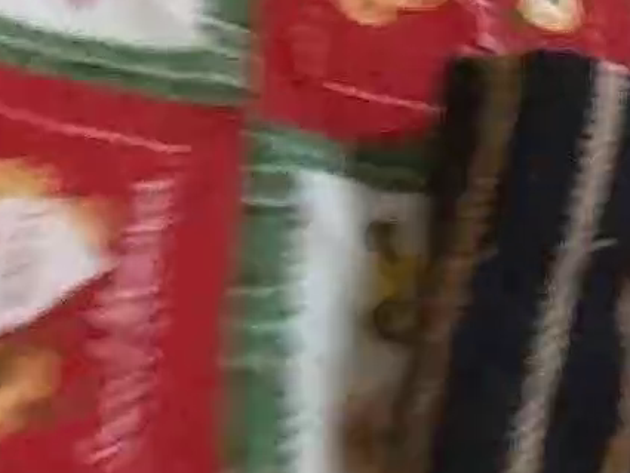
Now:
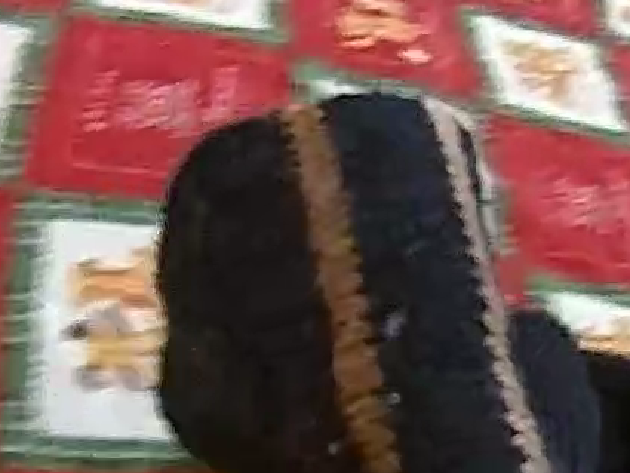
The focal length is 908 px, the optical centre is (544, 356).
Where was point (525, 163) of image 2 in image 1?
out of view
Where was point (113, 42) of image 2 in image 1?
out of view
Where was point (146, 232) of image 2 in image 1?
out of view
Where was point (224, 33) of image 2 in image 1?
out of view
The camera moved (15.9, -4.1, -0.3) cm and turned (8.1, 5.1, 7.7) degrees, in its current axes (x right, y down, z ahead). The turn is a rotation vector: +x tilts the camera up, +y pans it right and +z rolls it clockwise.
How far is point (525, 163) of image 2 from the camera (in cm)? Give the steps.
Same point in image 1: out of view, so can't triangulate
Depth ≈ 40.8 cm
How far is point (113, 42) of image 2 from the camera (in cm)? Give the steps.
Same point in image 1: out of view, so can't triangulate
Depth ≈ 31.2 cm
